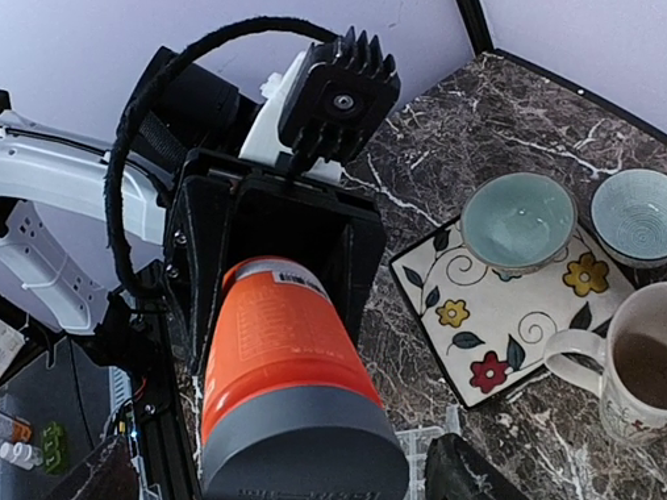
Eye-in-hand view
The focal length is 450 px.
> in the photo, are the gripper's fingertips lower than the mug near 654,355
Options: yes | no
yes
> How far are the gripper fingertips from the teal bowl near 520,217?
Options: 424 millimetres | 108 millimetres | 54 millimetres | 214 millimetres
424 millimetres
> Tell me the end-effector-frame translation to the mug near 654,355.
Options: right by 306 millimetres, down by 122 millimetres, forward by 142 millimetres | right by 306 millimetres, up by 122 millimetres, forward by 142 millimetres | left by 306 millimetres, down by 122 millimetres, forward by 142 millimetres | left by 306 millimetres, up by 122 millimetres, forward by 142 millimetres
right by 306 millimetres, down by 122 millimetres, forward by 142 millimetres
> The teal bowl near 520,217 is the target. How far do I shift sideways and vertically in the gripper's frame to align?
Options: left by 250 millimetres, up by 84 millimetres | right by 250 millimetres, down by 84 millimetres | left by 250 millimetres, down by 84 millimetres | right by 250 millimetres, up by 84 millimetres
right by 250 millimetres, down by 84 millimetres
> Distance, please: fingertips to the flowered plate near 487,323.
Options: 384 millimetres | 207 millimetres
384 millimetres
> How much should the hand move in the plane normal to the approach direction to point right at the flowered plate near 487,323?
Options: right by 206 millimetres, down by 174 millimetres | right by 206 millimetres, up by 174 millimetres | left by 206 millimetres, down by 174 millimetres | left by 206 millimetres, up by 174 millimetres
right by 206 millimetres, down by 174 millimetres
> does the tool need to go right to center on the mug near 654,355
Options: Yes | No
Yes
